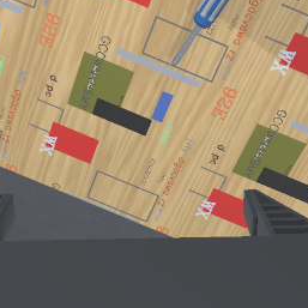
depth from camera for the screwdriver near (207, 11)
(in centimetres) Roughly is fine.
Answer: The screwdriver near (207, 11) sits about 42 cm away.
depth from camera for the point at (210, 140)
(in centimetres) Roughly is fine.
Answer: The point at (210, 140) sits about 51 cm away.
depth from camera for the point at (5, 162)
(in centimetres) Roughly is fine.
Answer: The point at (5, 162) sits about 56 cm away.
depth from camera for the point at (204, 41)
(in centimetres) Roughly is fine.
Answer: The point at (204, 41) sits about 46 cm away.
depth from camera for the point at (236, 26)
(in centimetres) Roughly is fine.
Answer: The point at (236, 26) sits about 44 cm away.
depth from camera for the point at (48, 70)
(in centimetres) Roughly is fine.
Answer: The point at (48, 70) sits about 50 cm away.
